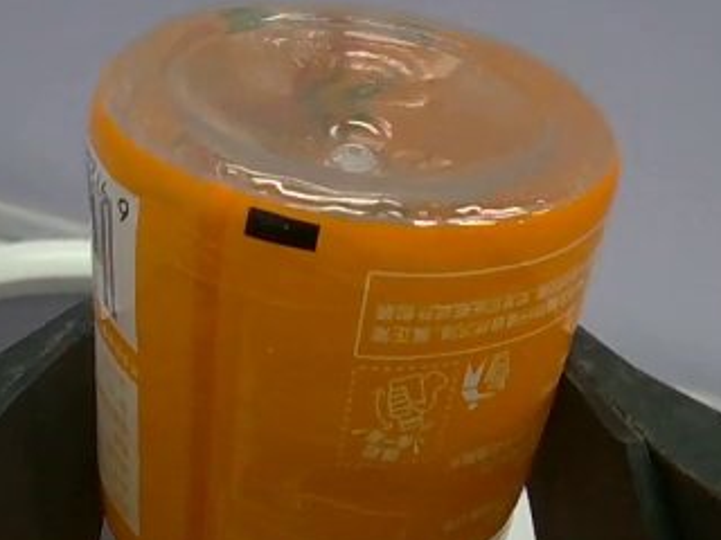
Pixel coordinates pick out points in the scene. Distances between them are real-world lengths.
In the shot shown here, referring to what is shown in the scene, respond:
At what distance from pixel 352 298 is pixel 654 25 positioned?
50.0 cm

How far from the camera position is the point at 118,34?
0.59 meters

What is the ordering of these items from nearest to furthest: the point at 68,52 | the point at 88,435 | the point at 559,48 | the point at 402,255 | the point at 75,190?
the point at 402,255, the point at 88,435, the point at 559,48, the point at 68,52, the point at 75,190

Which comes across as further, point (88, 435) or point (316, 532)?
point (88, 435)

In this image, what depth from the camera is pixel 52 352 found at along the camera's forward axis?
0.13 meters

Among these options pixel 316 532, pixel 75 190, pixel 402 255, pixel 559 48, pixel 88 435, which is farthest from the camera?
pixel 75 190

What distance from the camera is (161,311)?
4.09 inches

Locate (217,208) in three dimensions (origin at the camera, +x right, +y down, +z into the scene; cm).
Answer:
(-1.5, -0.7, 9.4)

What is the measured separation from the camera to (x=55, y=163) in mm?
684

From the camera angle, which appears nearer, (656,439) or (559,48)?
(656,439)

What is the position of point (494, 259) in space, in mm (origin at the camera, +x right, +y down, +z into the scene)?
(15, -1, 99)

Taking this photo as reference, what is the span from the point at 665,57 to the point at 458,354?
504 millimetres

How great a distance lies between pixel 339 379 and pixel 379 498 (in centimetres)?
2.0

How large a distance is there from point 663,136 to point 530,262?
0.53 m

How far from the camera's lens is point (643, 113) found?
58.3 centimetres

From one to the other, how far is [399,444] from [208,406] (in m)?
0.02

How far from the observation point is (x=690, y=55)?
0.55m

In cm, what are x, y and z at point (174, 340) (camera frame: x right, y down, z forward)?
(-2.2, 0.8, 10.5)

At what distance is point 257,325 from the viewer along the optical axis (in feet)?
0.33

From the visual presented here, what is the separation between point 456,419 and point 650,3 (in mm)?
481

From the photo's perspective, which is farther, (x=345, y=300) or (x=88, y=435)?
(x=88, y=435)

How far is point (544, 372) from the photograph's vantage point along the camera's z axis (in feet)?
0.39

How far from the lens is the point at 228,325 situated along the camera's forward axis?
0.10 m
